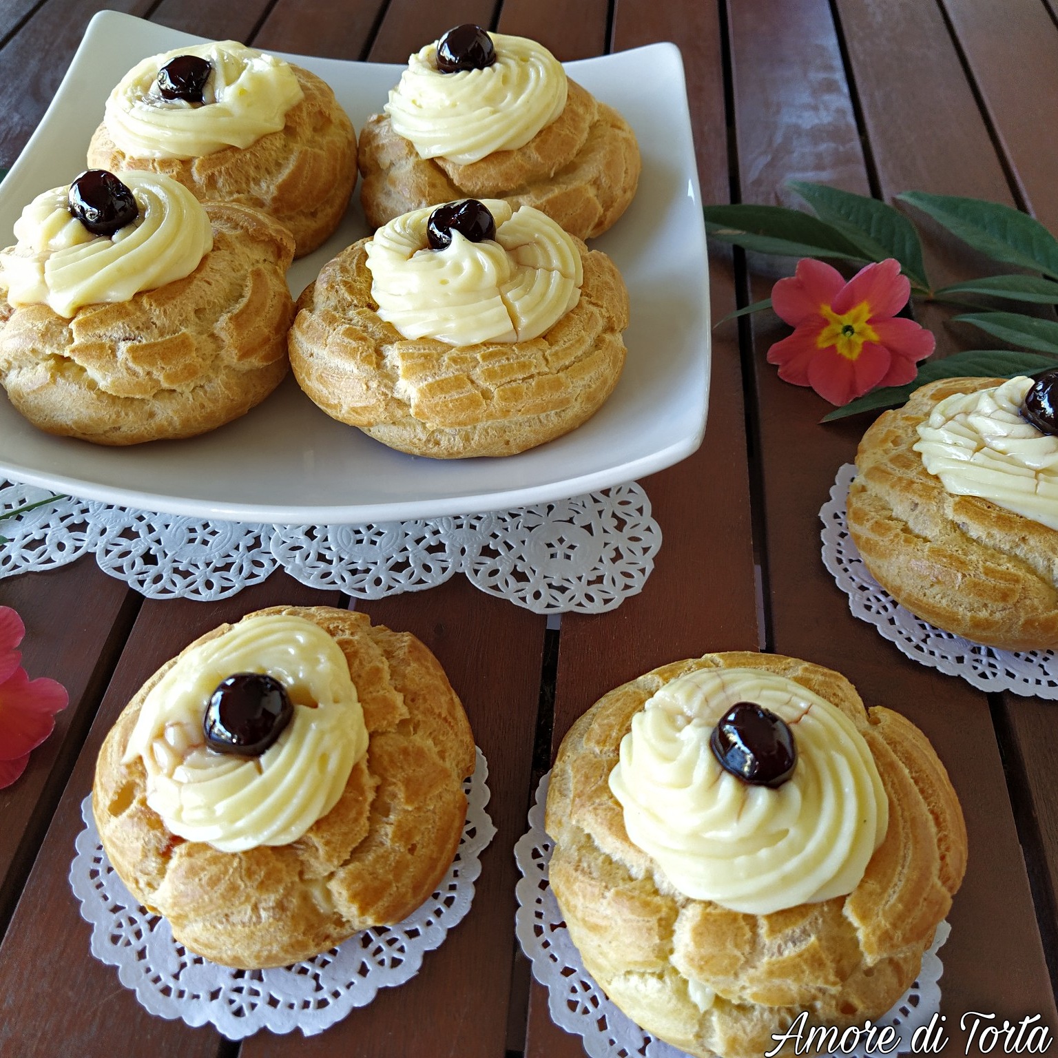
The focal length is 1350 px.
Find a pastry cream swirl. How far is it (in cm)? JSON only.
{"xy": [743, 815], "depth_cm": 29.0}
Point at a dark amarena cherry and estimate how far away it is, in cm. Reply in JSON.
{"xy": [246, 714], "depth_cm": 29.5}
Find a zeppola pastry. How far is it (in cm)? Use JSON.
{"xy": [286, 784], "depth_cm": 29.6}
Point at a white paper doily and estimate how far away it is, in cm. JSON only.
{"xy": [282, 985], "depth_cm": 31.1}
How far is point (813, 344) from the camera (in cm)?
43.4
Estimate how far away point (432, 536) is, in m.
0.394
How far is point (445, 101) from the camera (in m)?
0.410
